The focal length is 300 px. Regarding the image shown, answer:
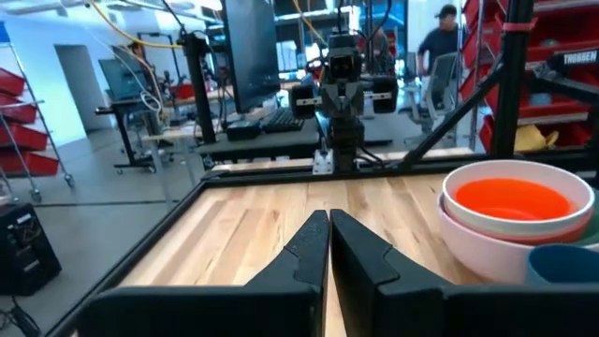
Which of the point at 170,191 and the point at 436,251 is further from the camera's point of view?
the point at 170,191

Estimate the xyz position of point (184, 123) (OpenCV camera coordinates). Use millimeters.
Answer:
(-1223, -509, 3157)

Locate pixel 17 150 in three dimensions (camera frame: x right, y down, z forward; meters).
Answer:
(-3.027, -0.230, 3.189)

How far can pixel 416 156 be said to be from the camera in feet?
2.402

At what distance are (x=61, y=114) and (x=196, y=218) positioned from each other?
19.723 ft

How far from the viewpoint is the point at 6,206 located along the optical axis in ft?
6.174

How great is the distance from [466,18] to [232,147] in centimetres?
271.2

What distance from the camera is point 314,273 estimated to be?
0.201 ft

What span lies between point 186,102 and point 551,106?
139.93 inches

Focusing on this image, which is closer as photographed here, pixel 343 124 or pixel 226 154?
pixel 343 124

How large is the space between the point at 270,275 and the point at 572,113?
2704 mm

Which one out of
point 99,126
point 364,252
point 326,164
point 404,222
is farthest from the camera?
point 99,126

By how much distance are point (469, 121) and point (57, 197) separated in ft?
14.855

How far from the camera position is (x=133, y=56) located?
11.523 feet

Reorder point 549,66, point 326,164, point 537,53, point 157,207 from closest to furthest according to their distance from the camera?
point 326,164 < point 549,66 < point 537,53 < point 157,207

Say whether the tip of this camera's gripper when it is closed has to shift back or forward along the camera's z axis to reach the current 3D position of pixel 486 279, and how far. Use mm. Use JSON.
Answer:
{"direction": "forward", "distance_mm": 278}

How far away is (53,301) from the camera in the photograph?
6.038 ft

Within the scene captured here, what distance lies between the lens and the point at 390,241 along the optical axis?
493mm

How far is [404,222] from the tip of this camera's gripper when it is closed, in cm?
47.1

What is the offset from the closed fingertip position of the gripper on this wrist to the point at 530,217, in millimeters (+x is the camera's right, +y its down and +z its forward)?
(290, 41, 285)

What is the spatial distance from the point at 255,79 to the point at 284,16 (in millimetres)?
3360

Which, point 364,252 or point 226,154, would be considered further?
point 226,154

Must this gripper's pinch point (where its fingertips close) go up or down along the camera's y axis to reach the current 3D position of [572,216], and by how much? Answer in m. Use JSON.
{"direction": "down", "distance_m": 0.026}

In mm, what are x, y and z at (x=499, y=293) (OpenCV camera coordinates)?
(23, 14, 35)

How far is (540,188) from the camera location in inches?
15.24

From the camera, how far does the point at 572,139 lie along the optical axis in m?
2.046

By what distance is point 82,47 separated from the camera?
535.7cm
